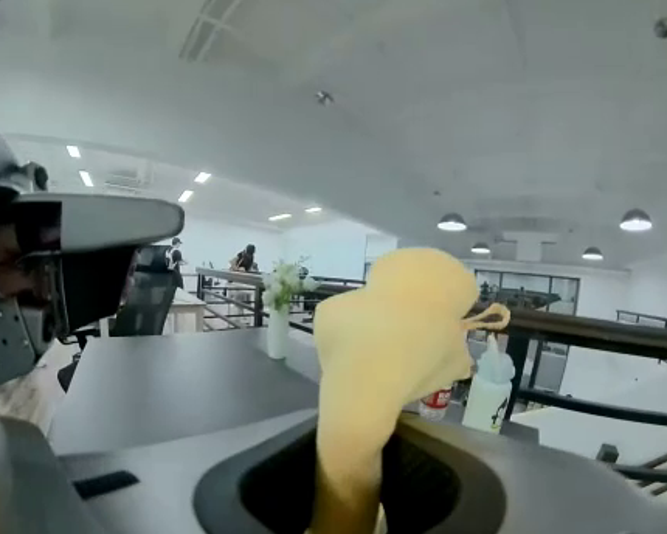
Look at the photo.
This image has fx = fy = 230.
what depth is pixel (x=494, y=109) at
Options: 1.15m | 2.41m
2.41m
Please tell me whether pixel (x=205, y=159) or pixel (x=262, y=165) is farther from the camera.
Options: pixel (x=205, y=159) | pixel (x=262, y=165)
pixel (x=262, y=165)
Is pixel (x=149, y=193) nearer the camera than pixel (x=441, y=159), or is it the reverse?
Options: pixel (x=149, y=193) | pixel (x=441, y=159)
pixel (x=441, y=159)
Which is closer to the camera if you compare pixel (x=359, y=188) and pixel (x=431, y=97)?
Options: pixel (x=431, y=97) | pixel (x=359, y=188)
pixel (x=431, y=97)
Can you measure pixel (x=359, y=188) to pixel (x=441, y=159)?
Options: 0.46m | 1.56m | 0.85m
1.56m
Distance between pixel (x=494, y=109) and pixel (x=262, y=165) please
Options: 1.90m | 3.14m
3.14m
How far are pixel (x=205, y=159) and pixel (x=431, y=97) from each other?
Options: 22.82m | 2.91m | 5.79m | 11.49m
2.91m
